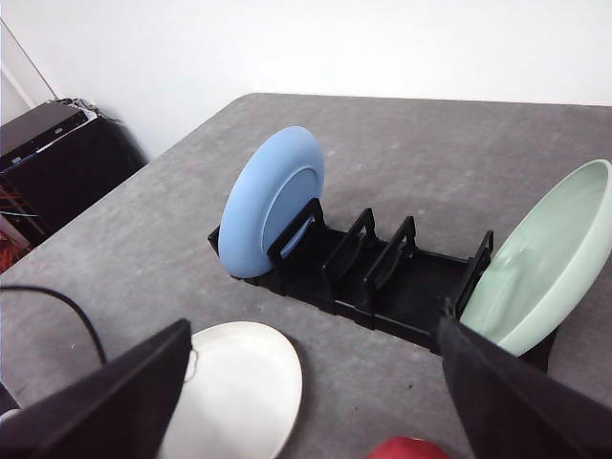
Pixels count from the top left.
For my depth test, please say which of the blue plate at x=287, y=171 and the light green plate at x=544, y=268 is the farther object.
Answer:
The blue plate
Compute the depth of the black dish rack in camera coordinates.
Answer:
501 mm
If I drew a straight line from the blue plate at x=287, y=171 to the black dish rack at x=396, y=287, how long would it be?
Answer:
183 mm
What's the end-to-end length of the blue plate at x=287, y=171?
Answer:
184 mm
